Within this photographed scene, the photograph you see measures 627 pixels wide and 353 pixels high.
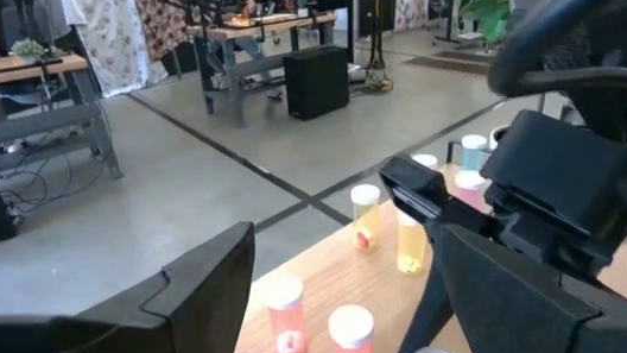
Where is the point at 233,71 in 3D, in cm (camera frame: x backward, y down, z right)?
(-341.6, -92.6, -70.9)

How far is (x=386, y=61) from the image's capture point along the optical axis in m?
5.35

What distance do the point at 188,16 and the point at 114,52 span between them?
162.5 centimetres

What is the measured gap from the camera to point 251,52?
12.229ft

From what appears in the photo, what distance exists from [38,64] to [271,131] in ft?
5.57

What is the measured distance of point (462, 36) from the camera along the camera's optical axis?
6.19 metres

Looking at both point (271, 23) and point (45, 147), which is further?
point (271, 23)

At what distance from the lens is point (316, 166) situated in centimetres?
275.5

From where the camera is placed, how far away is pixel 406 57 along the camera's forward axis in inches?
214.49

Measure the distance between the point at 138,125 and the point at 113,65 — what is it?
1.52 metres

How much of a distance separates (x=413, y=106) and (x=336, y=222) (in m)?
2.04

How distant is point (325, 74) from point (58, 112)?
6.972ft

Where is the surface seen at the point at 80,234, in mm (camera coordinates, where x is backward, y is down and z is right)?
(-2200, 332, -1330)

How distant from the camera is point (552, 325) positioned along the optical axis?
65 millimetres

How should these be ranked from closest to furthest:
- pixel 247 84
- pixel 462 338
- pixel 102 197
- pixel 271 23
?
1. pixel 462 338
2. pixel 102 197
3. pixel 271 23
4. pixel 247 84

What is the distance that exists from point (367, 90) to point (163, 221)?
8.966 ft

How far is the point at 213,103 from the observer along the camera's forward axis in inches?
154.04

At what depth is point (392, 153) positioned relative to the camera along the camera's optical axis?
2.85 meters

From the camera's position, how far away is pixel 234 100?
352.1cm

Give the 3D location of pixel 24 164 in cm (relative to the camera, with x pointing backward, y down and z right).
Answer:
(-265.3, -8.2, -199.0)

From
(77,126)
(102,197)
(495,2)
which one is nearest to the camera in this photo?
(495,2)

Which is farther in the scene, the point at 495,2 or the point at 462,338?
the point at 495,2
